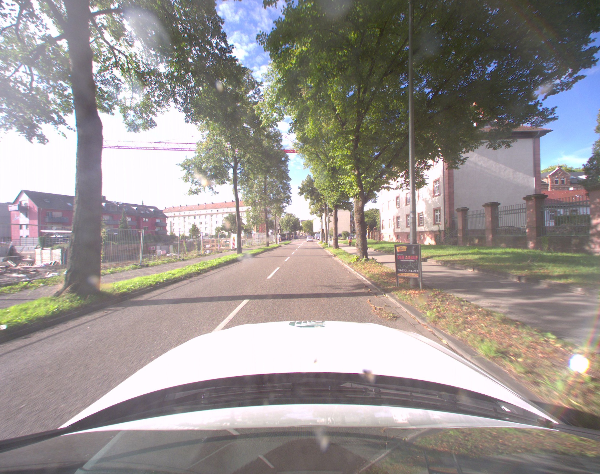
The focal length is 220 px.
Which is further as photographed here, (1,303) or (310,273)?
(310,273)

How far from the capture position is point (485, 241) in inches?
753

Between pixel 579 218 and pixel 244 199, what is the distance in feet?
103

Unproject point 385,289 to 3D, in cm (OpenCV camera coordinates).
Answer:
(216, 142, 598)

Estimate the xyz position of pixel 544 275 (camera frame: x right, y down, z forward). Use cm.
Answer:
(657, 109, 614)

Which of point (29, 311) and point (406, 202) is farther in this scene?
point (406, 202)

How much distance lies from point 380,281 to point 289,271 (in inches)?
166

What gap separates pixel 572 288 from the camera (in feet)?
17.1

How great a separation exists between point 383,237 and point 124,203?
3247 inches

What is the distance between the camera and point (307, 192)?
1431 inches

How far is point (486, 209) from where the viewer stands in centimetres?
1880

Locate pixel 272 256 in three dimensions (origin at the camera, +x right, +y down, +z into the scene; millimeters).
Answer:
(-2625, 1685, 18585)

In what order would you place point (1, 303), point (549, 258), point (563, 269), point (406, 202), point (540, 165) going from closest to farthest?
point (1, 303) → point (563, 269) → point (549, 258) → point (540, 165) → point (406, 202)

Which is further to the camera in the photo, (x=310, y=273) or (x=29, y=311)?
(x=310, y=273)

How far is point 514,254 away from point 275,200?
24058 millimetres

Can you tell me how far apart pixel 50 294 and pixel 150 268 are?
599 centimetres

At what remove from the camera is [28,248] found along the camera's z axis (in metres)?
45.0

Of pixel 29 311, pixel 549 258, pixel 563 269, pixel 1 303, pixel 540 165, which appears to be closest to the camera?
pixel 29 311

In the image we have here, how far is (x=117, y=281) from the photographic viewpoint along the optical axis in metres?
7.84

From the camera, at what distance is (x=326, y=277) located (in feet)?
27.3

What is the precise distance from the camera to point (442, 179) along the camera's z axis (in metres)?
25.0

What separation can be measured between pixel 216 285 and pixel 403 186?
41.5 feet

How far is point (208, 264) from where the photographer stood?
12.0 metres
